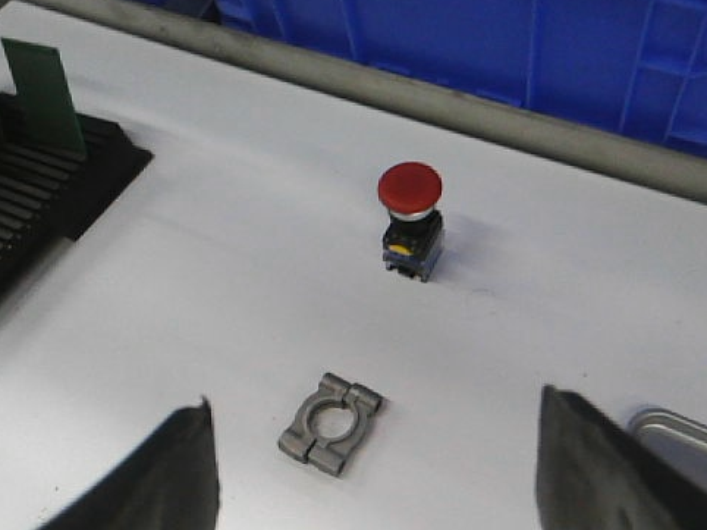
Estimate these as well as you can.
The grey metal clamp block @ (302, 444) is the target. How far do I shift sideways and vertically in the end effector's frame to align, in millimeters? 38 mm to the left and 168 mm down.
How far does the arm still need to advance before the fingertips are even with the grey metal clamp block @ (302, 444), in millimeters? 241 mm.
